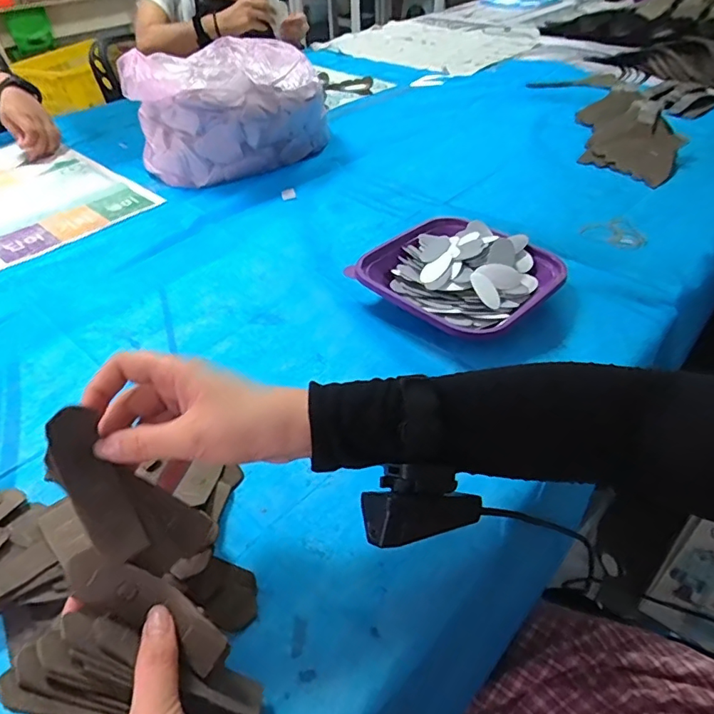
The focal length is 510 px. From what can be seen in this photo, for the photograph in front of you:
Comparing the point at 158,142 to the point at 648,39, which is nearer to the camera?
the point at 158,142

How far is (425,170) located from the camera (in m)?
0.801

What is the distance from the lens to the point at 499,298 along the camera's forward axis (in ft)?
1.716

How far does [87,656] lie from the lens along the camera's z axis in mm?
256

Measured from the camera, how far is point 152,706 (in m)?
0.242

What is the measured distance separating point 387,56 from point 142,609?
1415 millimetres

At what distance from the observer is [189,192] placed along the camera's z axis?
751 millimetres

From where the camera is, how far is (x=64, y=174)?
2.741ft

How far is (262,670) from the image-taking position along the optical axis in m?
0.307

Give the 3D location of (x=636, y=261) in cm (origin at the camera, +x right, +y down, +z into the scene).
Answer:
(34.1, -11.6, 61.9)

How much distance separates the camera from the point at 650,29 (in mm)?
1282

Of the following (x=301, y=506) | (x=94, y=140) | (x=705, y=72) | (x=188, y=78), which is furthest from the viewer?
(x=705, y=72)

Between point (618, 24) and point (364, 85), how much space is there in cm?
75.3

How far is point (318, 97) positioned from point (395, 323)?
461mm

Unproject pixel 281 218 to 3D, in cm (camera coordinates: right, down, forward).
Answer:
(-10.1, -18.6, 68.2)

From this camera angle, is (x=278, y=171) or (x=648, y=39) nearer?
(x=278, y=171)

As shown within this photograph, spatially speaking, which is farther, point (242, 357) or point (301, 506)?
point (242, 357)

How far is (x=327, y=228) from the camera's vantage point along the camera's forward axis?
671mm

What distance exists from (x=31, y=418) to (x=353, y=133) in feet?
2.277

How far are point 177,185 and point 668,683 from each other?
0.843m

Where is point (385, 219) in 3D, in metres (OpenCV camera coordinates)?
(0.039, -0.190, 0.699)

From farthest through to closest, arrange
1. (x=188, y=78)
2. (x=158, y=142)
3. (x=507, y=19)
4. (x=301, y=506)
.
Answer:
(x=507, y=19) → (x=158, y=142) → (x=188, y=78) → (x=301, y=506)

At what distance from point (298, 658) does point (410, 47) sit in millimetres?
1447
